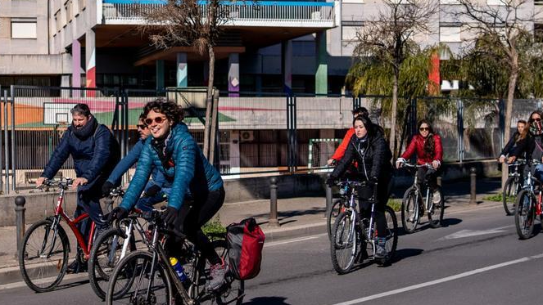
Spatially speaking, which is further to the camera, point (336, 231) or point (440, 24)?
point (440, 24)

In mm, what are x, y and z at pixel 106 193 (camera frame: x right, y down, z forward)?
(-1521, 376, 8386)

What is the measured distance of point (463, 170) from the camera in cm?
2634

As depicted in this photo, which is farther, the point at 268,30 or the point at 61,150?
the point at 268,30

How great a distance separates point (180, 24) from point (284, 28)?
33675mm

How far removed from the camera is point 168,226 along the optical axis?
278 inches

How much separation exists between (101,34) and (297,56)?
14.9 metres

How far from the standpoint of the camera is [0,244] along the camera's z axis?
1378 centimetres

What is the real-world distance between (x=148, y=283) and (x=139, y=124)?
5.89 meters

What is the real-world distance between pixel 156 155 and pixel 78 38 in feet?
152

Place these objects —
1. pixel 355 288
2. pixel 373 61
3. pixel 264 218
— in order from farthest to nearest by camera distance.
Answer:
1. pixel 373 61
2. pixel 264 218
3. pixel 355 288

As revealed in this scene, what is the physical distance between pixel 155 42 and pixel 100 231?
703cm

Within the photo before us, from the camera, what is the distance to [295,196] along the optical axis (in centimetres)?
2112

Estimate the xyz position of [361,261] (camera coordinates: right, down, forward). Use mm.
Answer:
(1120, 1355, 11409)

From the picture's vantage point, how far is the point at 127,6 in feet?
152

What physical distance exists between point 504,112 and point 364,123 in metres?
18.2

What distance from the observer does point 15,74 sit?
58.5 meters

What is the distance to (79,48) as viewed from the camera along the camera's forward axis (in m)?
53.1

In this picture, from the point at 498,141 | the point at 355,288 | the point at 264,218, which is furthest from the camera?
the point at 498,141

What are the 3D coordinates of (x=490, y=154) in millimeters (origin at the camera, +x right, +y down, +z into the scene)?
(6580, 76, 27787)

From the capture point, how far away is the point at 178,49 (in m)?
46.7

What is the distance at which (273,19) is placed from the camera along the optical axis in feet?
157

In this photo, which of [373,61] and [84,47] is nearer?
[373,61]
